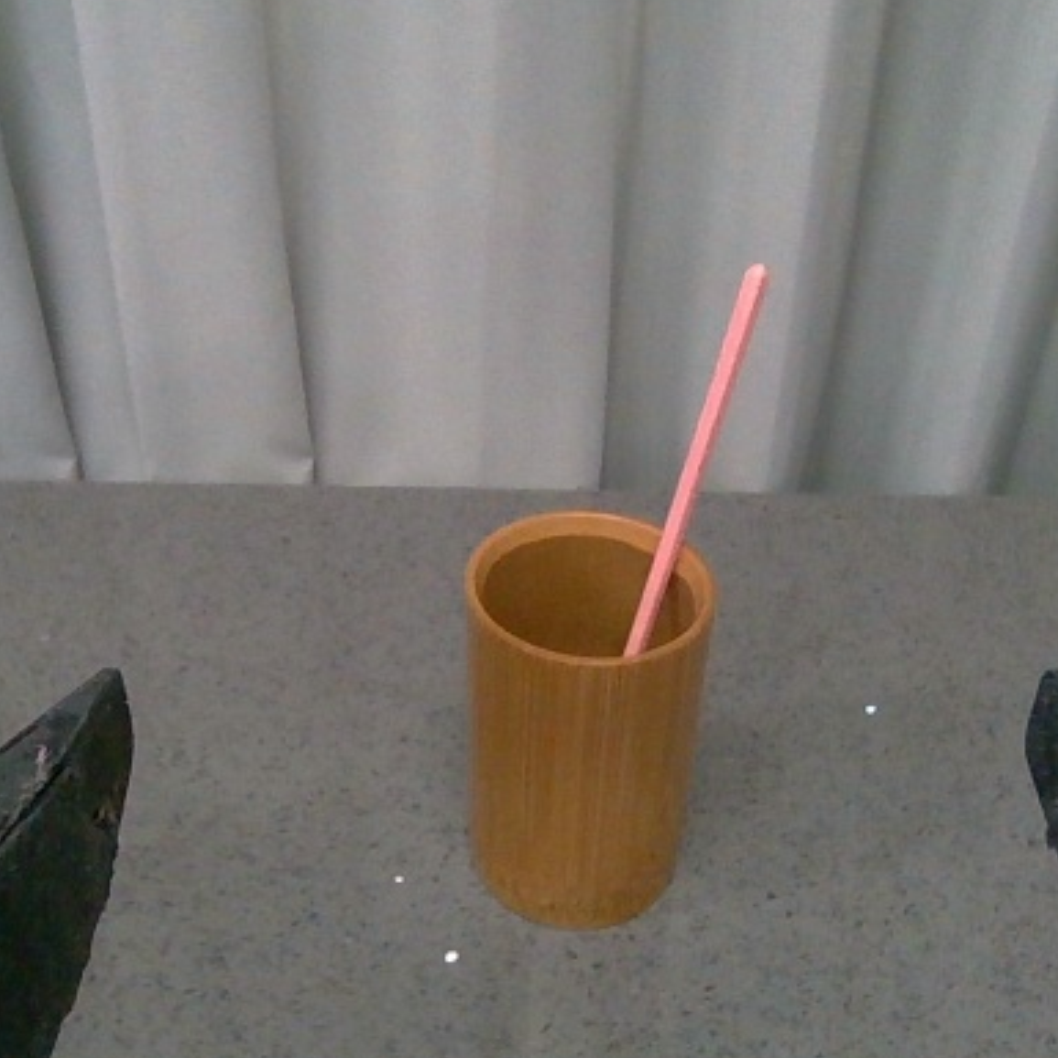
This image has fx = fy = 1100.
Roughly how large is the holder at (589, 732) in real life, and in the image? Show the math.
True size ≈ 14.8 cm
Opposite edges: (590, 515), (590, 927)
Size in the image = 927 - 515 = 412 px
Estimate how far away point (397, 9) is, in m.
0.524
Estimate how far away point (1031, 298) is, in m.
0.604
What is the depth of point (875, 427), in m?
0.672
